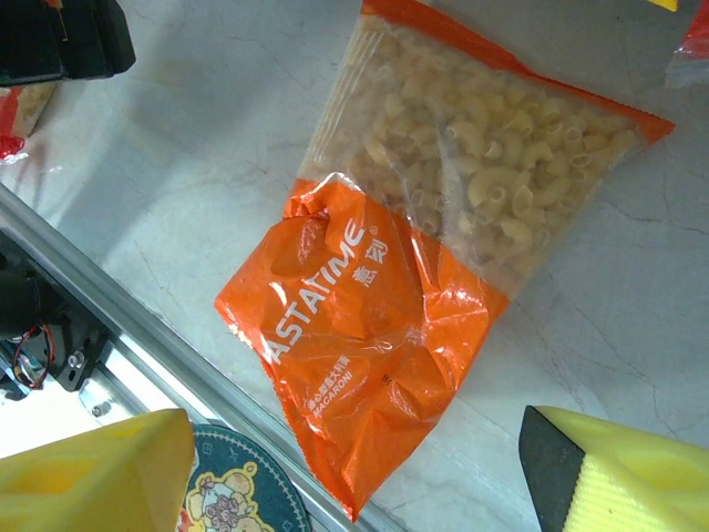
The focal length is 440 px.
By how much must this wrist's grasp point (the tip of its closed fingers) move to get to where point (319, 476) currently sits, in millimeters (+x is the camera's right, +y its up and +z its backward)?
(-18, -83, -152)

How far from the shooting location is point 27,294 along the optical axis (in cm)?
38.8

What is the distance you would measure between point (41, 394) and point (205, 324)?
21.0 centimetres

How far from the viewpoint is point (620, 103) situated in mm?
225

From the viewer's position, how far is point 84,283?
0.40 meters

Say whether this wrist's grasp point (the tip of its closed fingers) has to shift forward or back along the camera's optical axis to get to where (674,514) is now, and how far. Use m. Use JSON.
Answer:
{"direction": "back", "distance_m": 0.039}

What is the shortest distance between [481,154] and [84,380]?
0.38m

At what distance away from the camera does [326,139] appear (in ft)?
0.83

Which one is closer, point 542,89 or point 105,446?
point 105,446

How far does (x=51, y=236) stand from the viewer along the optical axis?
1.362 ft

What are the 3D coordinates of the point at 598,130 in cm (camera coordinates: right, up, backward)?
(12.2, 6.7, -21.2)

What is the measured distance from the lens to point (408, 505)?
0.28m

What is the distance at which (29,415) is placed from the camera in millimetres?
419

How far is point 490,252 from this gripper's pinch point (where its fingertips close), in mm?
147

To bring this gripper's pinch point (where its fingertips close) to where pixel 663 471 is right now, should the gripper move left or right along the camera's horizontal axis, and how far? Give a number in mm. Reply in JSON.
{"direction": "right", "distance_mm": 49}

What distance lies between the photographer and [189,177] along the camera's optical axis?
1.155 ft

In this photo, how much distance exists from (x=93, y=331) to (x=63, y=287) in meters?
0.06

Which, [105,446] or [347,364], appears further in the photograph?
[347,364]

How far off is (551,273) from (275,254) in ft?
0.54

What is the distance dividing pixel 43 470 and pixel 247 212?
273 millimetres

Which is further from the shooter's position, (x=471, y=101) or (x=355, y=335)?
(x=355, y=335)

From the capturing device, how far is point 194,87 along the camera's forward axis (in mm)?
353

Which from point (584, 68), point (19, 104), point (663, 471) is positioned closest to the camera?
point (663, 471)

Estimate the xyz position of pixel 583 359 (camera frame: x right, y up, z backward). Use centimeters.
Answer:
(13.2, -5.2, -24.3)

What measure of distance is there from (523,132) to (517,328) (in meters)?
0.11

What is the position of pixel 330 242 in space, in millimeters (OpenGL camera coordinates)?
(-11, 15, -257)

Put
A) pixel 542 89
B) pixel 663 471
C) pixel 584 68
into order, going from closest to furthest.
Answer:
pixel 663 471 < pixel 542 89 < pixel 584 68
